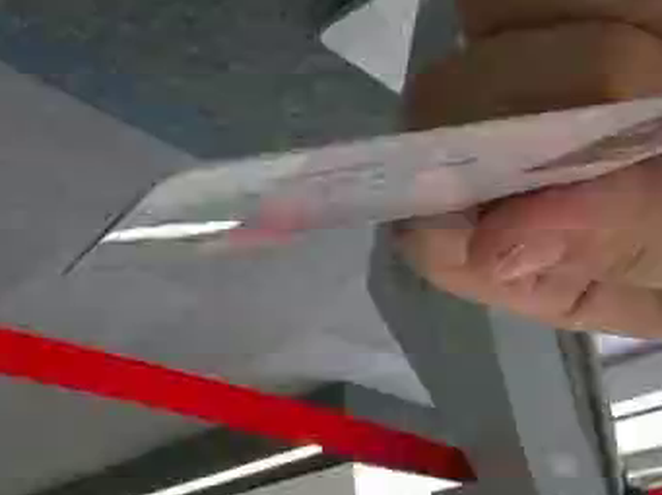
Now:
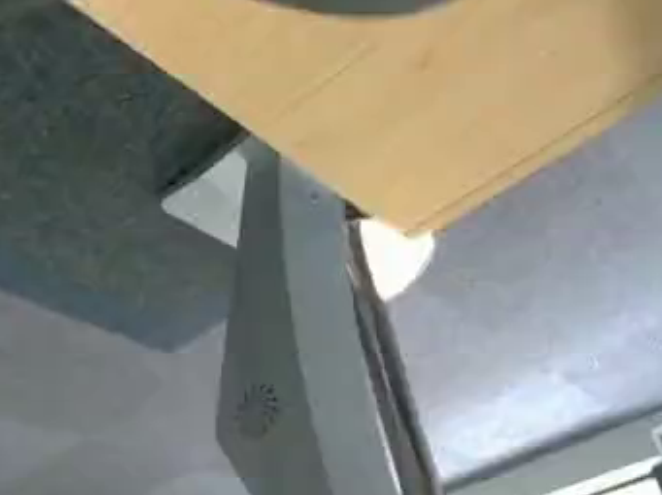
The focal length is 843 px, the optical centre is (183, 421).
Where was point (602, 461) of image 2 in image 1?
out of view
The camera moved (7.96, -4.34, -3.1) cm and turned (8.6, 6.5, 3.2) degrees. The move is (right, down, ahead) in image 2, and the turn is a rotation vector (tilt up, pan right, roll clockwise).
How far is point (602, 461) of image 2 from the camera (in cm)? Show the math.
Same point in image 1: out of view, so can't triangulate
Estimated depth ≈ 322.4 cm
